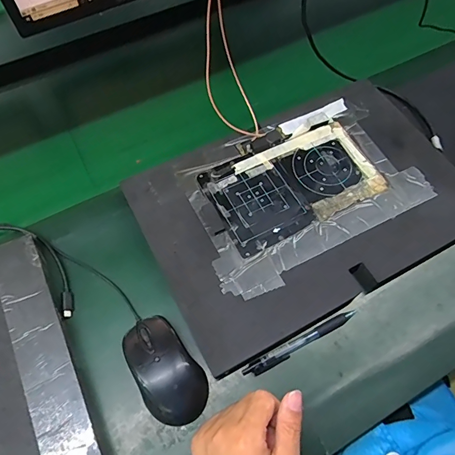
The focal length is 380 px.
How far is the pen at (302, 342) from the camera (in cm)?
41.4
